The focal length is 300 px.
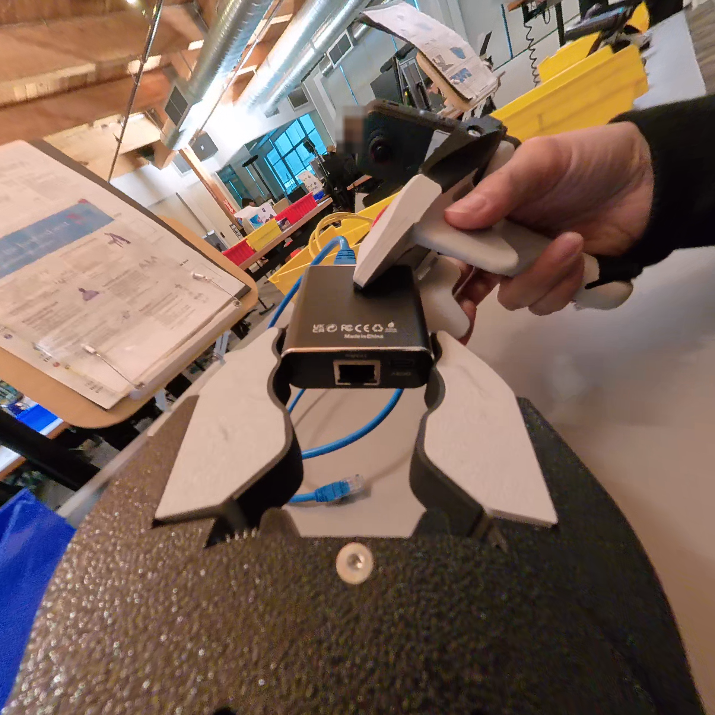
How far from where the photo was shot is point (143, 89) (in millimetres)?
4591

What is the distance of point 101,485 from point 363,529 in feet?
1.679

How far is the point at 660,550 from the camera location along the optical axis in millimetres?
127

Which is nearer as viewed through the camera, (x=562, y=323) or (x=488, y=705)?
(x=488, y=705)

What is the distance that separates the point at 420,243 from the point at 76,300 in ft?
1.687

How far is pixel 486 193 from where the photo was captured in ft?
0.435

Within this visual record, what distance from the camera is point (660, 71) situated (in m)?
0.655

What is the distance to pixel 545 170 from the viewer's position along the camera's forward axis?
0.459ft

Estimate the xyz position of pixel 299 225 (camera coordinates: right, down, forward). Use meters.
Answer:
(-0.394, -0.904, 2.054)

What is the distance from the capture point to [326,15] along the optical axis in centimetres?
474.5

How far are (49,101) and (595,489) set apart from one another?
6559 mm

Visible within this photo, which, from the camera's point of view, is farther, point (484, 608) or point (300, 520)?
point (300, 520)

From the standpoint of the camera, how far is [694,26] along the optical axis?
314.5 centimetres

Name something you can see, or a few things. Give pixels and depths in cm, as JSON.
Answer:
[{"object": "small black switch", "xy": [359, 305], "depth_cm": 11.9}, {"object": "empty port", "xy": [356, 373], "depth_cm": 10.8}, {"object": "loose blue plug", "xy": [340, 489], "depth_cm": 22.1}, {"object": "grey table", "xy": [619, 387], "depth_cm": 18.7}]

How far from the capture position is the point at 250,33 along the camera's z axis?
359.7 centimetres

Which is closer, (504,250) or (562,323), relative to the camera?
(504,250)

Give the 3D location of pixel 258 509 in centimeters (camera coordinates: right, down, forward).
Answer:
(-2.2, 3.4, 6.7)

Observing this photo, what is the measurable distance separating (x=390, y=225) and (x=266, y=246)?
1.983 metres
